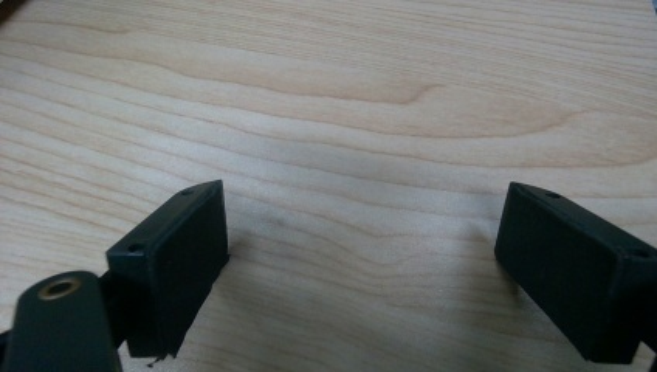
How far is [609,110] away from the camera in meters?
0.126

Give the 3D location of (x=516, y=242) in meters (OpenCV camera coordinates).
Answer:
(0.046, 0.014, 0.082)

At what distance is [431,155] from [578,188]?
0.161ft

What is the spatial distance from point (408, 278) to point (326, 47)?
0.326 feet

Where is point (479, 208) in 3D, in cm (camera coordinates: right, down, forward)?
(4.9, 0.7, 10.8)

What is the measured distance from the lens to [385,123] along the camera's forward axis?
124 mm

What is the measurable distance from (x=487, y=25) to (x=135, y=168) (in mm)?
155

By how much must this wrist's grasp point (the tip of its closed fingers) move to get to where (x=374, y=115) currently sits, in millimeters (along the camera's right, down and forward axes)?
(8, -33, 13)

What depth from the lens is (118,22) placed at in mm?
151

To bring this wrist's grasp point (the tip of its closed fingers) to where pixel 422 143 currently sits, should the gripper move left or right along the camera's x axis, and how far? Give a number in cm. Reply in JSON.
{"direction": "right", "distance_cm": 2.5}

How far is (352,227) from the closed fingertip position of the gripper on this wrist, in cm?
1.0

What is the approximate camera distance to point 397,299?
95 mm

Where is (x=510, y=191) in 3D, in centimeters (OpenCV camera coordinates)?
(4.6, 0.1, 8.4)

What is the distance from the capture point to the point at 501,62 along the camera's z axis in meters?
0.138

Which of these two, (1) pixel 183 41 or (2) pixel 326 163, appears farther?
(1) pixel 183 41

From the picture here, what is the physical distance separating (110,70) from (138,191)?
0.201 ft

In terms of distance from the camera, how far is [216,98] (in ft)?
0.426

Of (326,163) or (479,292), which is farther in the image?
(326,163)

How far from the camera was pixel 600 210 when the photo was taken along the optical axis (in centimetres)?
10.7

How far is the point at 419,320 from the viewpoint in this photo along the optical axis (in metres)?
0.092

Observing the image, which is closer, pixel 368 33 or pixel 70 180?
pixel 70 180

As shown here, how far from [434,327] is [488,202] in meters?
0.044

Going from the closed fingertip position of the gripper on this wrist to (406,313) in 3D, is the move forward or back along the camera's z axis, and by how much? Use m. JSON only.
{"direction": "back", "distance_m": 0.019}

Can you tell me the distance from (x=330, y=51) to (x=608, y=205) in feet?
0.374

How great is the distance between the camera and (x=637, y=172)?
0.372ft

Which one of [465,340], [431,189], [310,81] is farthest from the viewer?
[310,81]

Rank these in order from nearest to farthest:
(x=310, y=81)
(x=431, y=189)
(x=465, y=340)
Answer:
(x=465, y=340) → (x=431, y=189) → (x=310, y=81)
